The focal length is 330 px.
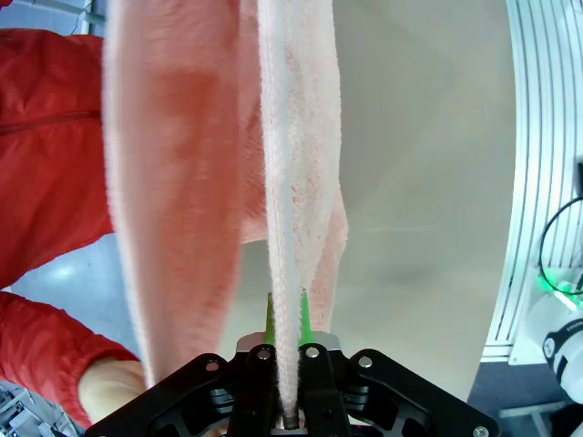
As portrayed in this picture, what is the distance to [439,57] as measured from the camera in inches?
15.29

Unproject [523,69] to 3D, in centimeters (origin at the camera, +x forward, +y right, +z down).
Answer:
(46.3, 43.7, -28.9)

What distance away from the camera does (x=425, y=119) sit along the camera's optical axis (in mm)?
417

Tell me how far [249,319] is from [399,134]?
0.395 meters

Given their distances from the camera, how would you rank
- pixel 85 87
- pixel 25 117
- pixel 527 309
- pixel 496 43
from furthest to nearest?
1. pixel 527 309
2. pixel 85 87
3. pixel 496 43
4. pixel 25 117

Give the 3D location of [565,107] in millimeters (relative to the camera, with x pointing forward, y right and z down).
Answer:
(454, 535, -226)

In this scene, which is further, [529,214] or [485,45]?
[529,214]

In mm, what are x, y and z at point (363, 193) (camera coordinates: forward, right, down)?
(466, 105, -43)

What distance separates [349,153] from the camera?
456 millimetres

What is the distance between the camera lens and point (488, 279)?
44.6 cm

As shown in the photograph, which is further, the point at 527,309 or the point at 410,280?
the point at 527,309

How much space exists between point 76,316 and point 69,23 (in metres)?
2.052

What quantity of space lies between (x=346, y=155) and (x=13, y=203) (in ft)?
1.549

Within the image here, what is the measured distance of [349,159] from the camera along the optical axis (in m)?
0.458

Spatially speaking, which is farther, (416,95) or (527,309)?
(527,309)

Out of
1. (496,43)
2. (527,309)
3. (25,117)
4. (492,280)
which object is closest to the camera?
(25,117)

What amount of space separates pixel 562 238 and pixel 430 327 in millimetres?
358

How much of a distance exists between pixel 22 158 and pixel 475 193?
2.058ft

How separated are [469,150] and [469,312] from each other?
0.837 feet

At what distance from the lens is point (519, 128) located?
1.625 ft

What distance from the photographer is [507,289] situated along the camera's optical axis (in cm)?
57.3

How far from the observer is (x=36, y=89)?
0.326m

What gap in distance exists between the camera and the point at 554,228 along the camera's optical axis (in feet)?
1.691
